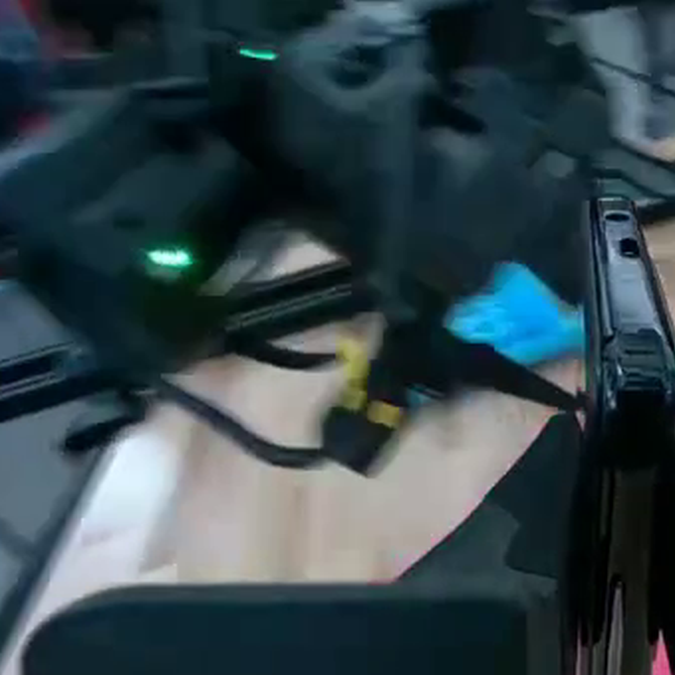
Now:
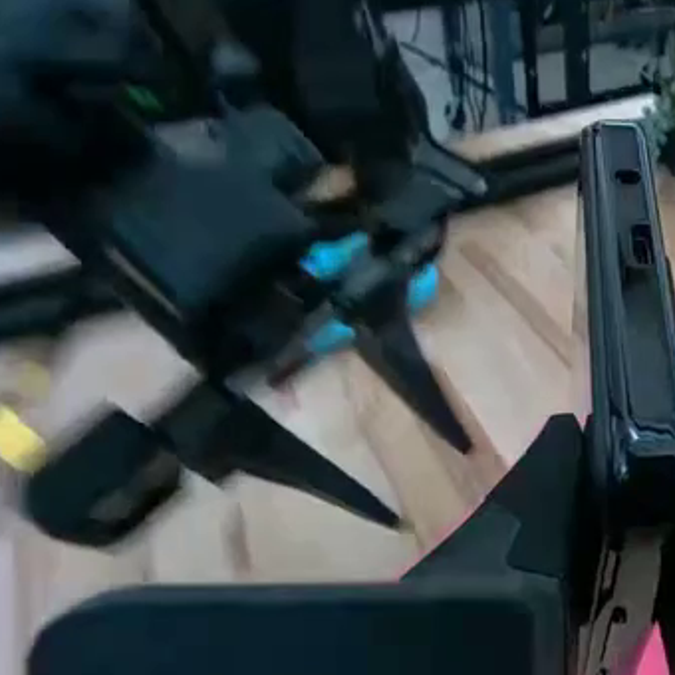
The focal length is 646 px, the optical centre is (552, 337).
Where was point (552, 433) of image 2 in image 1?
on the gripper
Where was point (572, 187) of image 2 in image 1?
out of view
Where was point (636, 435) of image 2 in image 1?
on the gripper
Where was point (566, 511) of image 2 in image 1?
on the gripper
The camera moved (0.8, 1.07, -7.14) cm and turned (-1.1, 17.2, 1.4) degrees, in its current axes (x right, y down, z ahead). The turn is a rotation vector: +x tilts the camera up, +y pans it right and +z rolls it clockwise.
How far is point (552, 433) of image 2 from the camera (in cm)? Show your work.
Match in image 1: it moves with the camera, so can't triangulate
Depth ≈ 9.4 cm
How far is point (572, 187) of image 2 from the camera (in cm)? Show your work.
Match in image 1: out of view, so can't triangulate
Depth ≈ 67.6 cm
